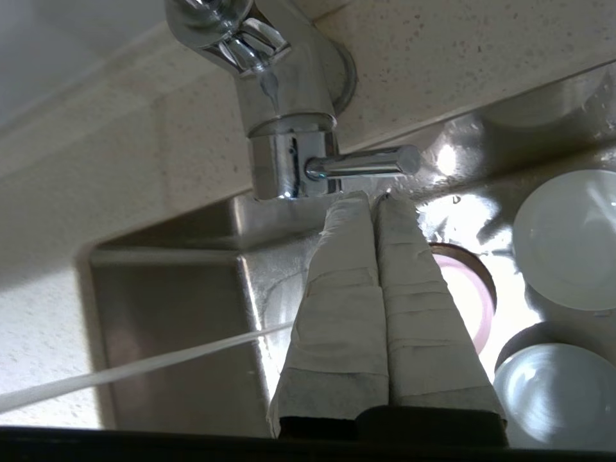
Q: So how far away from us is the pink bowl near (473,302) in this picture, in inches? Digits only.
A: 16.5
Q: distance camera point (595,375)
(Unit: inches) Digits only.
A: 14.3
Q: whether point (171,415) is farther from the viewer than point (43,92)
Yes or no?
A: yes
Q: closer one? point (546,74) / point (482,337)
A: point (546,74)
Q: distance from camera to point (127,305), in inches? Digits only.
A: 15.8
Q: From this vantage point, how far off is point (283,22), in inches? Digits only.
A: 7.8
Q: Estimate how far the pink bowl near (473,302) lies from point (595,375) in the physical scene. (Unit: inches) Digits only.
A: 4.9
